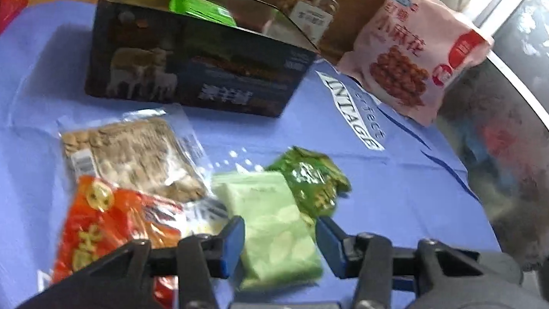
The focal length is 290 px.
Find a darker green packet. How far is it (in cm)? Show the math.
Location: (310, 180)
Edge pixels: (286, 151), (335, 208)
Span in pixels = √((335 − 286)² + (208 − 151)²) = 75 px
Real span ≈ 6.8 cm
Depth = focal length × real span ÷ span in pixels = 290 × 6.8 ÷ 75 = 26.3 cm
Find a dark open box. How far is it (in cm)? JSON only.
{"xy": [192, 64], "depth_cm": 21.4}
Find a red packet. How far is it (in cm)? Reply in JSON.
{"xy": [103, 226], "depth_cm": 12.8}
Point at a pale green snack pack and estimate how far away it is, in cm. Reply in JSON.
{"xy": [274, 226], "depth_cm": 17.3}
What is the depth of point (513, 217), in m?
0.512
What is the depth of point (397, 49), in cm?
44.1
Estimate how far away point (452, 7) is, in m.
0.535
